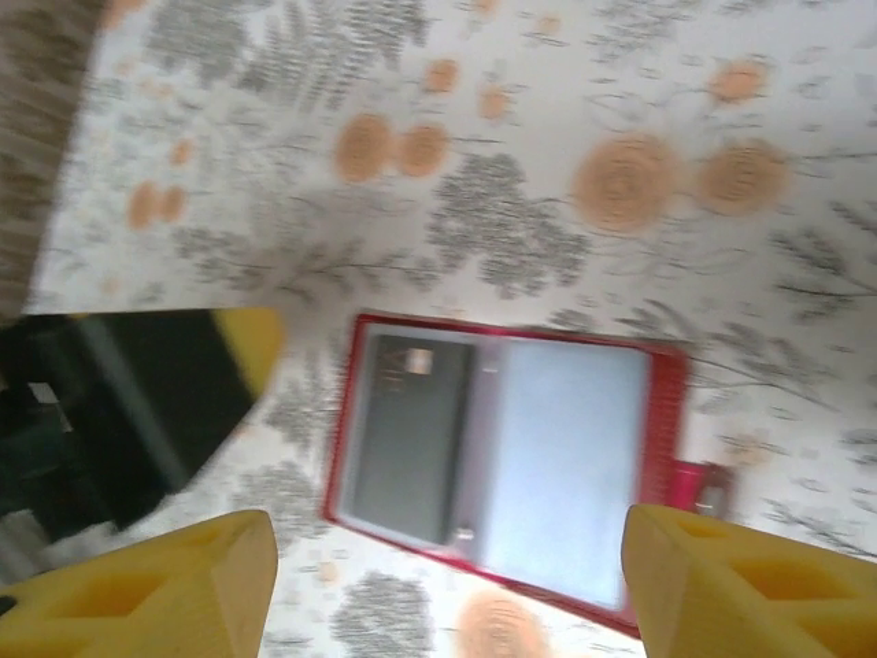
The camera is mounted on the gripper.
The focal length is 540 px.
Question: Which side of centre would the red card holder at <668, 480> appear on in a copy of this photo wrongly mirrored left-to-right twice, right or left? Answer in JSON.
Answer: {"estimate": "right"}

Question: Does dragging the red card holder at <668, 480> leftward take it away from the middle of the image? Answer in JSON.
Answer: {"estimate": "no"}

